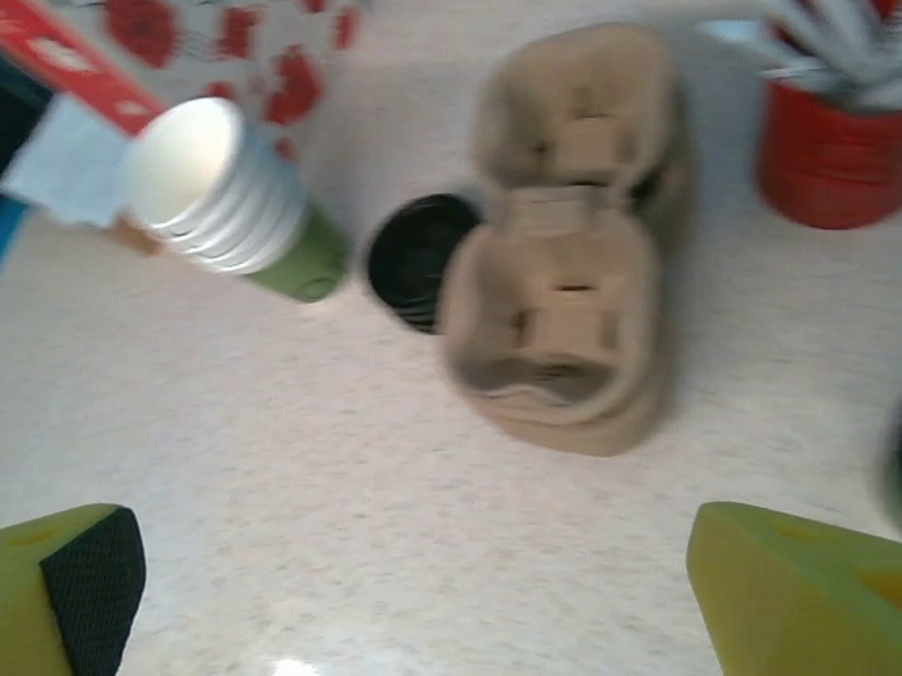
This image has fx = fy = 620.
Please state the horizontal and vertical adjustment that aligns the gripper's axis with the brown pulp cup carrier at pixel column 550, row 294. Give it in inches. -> right by 3.1 inches and down by 2.9 inches
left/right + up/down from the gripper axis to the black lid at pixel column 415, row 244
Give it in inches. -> right by 0.3 inches and down by 3.3 inches
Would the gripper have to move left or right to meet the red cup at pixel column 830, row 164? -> right
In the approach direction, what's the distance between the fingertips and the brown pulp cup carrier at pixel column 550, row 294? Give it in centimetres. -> roughly 23.8 centimetres
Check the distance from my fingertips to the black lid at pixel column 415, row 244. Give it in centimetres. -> roughly 35.3 centimetres
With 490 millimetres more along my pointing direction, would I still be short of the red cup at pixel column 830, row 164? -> no
